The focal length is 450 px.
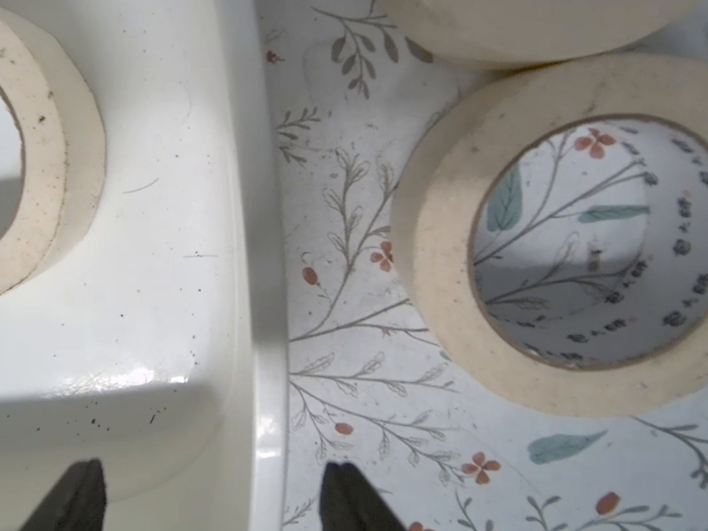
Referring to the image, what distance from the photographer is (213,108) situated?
0.590 ft

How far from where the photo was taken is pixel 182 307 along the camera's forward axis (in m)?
0.200

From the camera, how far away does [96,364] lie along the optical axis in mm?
201

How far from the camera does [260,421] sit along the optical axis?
12.1 cm

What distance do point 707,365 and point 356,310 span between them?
0.376ft

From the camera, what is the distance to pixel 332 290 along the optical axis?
8.30 inches

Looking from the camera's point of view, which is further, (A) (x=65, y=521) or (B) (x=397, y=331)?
(B) (x=397, y=331)

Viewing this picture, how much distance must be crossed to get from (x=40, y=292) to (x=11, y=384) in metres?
0.051

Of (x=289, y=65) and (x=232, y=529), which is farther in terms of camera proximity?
(x=289, y=65)

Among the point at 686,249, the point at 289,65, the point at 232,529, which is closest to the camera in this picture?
the point at 232,529

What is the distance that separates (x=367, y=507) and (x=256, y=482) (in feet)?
0.162

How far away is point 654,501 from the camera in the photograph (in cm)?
25.4

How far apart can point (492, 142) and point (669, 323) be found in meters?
0.088

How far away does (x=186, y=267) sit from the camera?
0.641 feet

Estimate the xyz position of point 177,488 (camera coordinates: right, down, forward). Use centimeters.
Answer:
(-7.7, 9.1, 19.2)

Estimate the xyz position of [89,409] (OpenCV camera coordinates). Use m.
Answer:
(-0.131, 0.069, 0.206)

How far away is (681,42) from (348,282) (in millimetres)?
146

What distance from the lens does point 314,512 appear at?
239 millimetres

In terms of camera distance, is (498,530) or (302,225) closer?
(302,225)

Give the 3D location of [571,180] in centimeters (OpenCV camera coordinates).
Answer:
(8.1, -3.3, 21.2)

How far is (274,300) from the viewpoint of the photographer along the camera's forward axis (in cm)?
11.3

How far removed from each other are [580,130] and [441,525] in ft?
0.576

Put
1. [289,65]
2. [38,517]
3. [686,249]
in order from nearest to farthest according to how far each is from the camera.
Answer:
1. [38,517]
2. [289,65]
3. [686,249]
